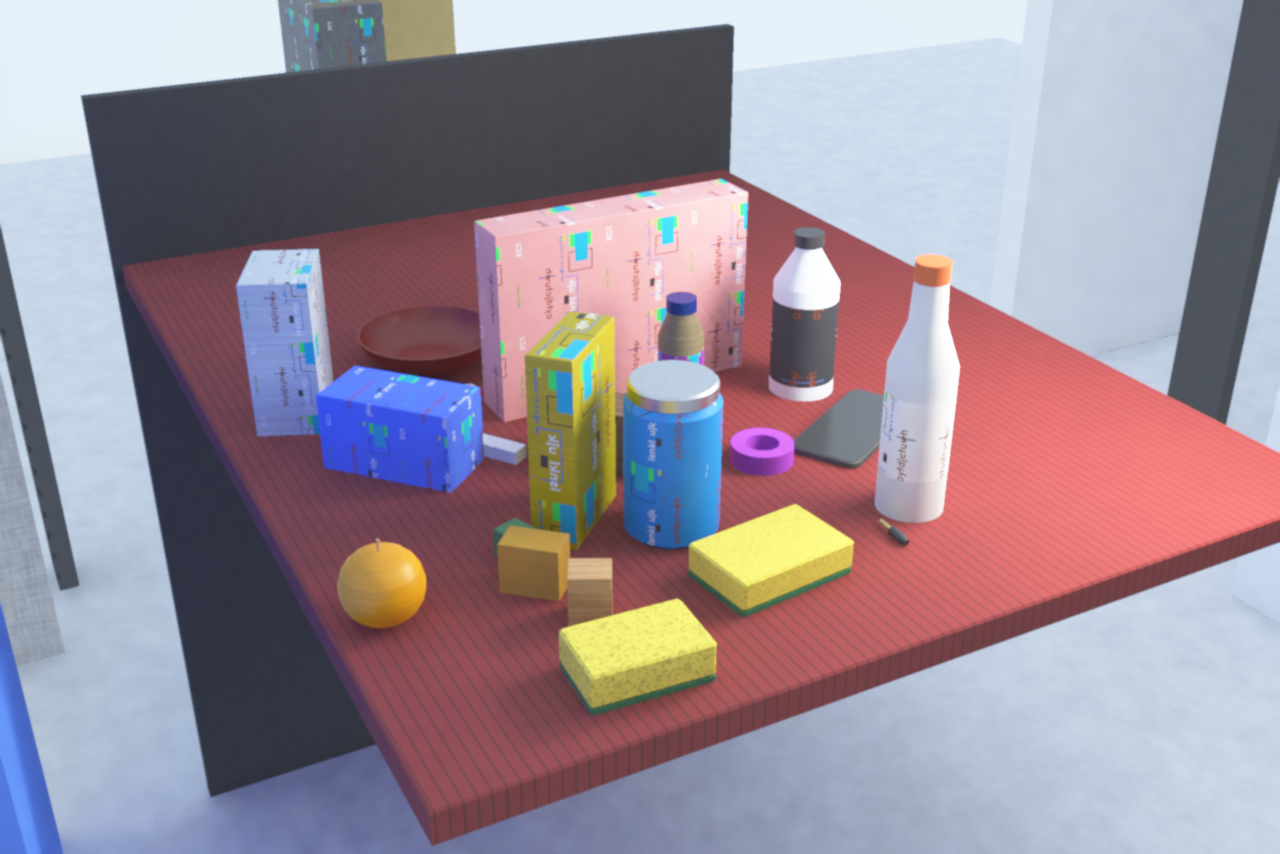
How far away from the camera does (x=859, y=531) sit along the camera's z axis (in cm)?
120.9

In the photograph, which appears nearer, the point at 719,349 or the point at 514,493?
the point at 514,493

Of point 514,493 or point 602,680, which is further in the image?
point 514,493

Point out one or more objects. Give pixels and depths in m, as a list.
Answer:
- box (610, 278): 1.383 m
- sponge (636, 656): 0.993 m

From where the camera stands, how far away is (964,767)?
2.24 meters

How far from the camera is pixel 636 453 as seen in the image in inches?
45.21

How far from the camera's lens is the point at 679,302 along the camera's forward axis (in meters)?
1.33

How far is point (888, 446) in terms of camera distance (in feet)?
3.95

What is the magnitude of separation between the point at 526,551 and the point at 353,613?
141 millimetres

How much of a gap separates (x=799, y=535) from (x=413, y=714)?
0.35 metres

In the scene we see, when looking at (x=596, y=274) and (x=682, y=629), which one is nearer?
(x=682, y=629)

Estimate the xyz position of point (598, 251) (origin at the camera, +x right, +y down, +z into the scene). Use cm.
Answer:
(-4.0, -17.1, 136.3)

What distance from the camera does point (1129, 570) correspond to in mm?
1157

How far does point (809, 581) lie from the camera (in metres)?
1.12

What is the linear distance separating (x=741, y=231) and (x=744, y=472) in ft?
0.91

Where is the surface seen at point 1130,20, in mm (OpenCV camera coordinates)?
(1129, -935, 3225)

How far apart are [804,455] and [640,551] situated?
227 mm

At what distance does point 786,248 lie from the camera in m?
1.83
